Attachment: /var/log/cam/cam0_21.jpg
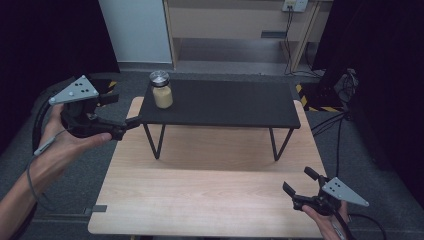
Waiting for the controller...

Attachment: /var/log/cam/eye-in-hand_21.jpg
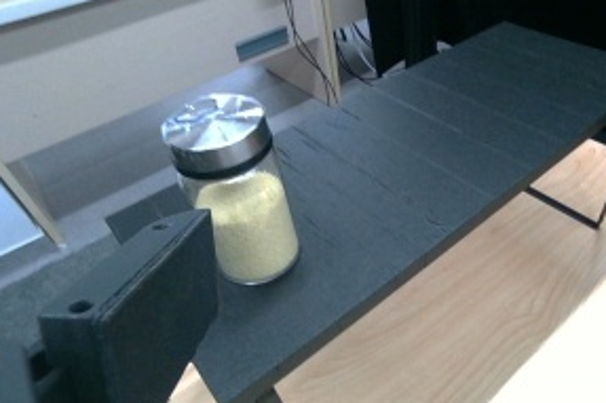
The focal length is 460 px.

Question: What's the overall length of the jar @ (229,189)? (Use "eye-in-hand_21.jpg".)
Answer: 0.104 metres end to end.

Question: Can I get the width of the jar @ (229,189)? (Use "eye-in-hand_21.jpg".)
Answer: Probably around 0.045 metres.

